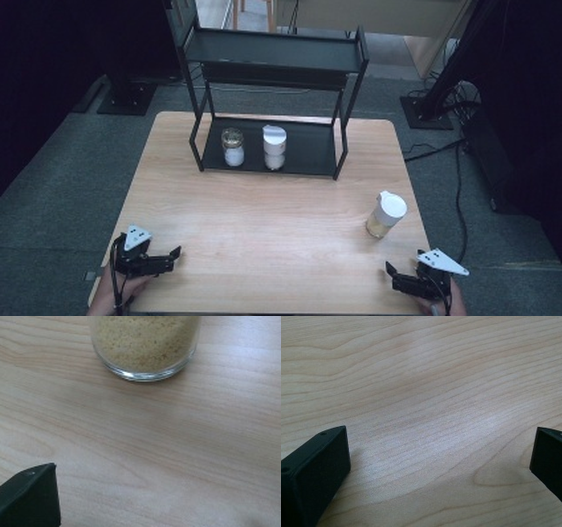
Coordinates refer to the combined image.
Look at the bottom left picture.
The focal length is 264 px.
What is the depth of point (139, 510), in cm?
11.3
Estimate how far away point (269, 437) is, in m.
0.134
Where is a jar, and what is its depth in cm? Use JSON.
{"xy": [145, 340], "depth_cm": 12.6}
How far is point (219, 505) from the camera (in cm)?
11.5
